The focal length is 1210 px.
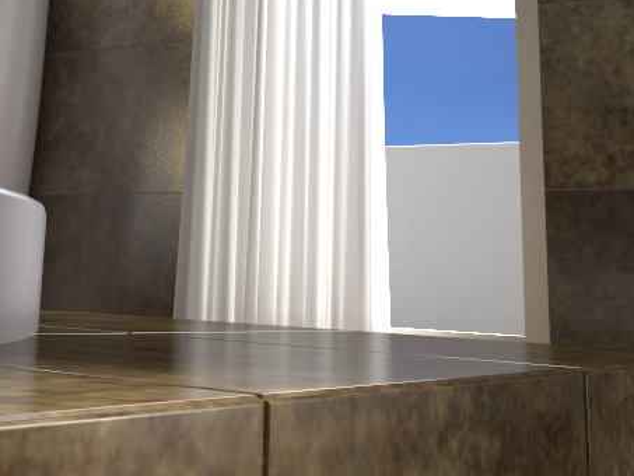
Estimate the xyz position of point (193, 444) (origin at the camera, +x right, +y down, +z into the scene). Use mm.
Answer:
(-42, 67, 429)

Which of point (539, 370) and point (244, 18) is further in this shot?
point (244, 18)

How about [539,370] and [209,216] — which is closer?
[539,370]

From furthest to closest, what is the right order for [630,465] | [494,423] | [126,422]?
[630,465] > [494,423] > [126,422]

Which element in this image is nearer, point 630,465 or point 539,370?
point 539,370

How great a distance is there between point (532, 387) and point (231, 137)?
6.77ft

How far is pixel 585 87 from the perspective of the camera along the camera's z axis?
2.35 m

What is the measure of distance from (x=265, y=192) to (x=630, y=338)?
2.58ft

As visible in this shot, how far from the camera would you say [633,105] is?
2.30m

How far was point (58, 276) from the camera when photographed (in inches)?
118

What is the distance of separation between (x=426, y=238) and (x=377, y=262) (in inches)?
111

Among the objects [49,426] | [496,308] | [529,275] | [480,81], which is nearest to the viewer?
[49,426]

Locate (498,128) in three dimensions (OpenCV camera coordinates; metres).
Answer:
(2.51, -1.53, 17.20)

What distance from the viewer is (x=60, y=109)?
3.04 m

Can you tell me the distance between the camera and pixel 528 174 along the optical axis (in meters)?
2.51

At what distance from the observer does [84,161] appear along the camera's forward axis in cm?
299

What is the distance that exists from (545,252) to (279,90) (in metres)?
0.65

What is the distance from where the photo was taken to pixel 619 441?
0.80 metres

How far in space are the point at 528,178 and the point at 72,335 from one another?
5.84 ft

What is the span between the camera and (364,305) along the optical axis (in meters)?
2.52

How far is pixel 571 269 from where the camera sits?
7.74ft

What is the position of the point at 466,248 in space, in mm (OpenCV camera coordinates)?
(615, 29, 5273)

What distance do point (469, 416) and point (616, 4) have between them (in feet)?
6.07
